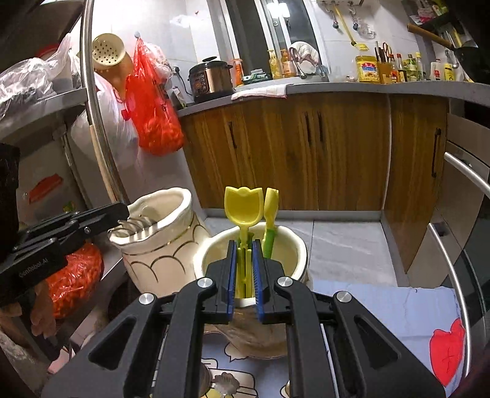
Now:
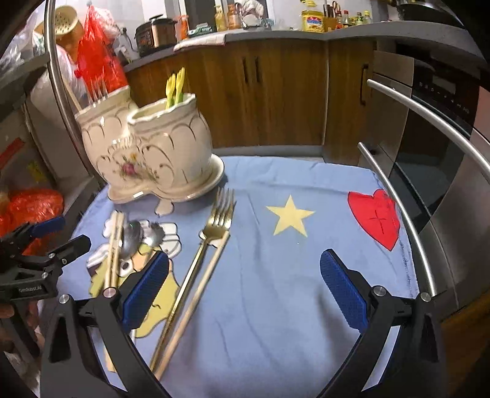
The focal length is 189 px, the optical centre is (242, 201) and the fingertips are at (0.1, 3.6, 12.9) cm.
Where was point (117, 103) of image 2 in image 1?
[179, 234]
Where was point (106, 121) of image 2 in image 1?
[162, 263]
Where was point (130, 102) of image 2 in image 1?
[194, 227]
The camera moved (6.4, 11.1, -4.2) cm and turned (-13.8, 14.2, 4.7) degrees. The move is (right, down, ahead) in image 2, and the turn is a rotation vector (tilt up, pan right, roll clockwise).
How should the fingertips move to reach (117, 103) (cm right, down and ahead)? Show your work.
Match in image 1: (179, 234)
Lens distortion: too large to triangulate
Depth ≈ 15.5 cm
Right of the camera ≈ -14.1 cm
Down from the camera ≈ -10.8 cm
From the fingertips = (right, down, depth) - fingertips = (-14.1, -10.8, 15.5) - (0.1, 3.6, 12.9) = (-14.2, -14.4, 2.6) cm
Would closing now pinch that exact spot? no
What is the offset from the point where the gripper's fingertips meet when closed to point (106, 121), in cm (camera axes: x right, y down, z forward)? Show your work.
Match in image 1: (162, 263)
Lens distortion: too large to triangulate
Depth ≈ 15.3 cm
Right of the camera ≈ -15.0 cm
Down from the camera ≈ -8.7 cm
From the fingertips = (right, down, depth) - fingertips = (-15.0, -8.7, 15.3) - (0.1, 3.6, 12.9) = (-15.1, -12.3, 2.4) cm
Would closing now pinch that exact spot? no
